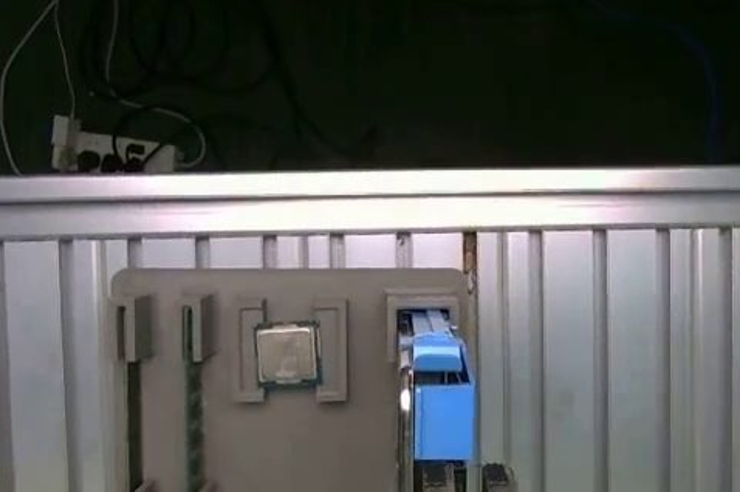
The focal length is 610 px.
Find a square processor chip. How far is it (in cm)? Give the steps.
Pixel: (288, 353)
Edges: (256, 353), (318, 353)
Span in pixels = 318 - 256 = 62 px
Real span ≈ 3.5 cm
Distance from the camera = focal length · real span / span in pixels = 610 · 3.5 / 62 = 34.4 cm
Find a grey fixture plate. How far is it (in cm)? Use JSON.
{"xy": [324, 471], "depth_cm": 36.2}
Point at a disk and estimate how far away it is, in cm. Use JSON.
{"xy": [441, 415], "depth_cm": 21.2}
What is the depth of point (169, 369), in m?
0.354
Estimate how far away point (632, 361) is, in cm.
37.7
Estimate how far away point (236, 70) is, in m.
1.181
